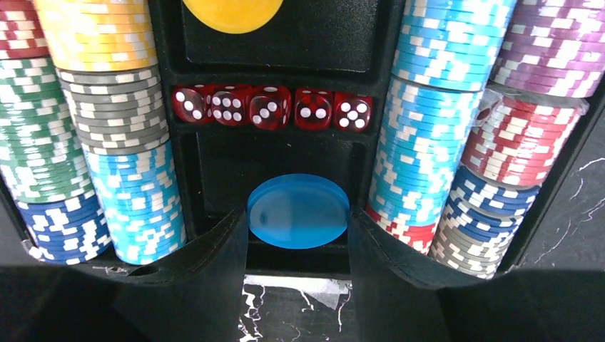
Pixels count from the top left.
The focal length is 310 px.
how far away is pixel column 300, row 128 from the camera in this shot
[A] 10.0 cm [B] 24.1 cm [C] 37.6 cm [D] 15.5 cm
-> D
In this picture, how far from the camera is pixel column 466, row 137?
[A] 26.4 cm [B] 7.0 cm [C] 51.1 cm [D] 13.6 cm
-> D
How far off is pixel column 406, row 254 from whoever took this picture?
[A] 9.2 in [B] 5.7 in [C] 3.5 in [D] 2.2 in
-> C
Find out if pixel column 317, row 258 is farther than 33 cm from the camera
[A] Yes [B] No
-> B
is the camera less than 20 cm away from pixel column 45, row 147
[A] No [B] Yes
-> B
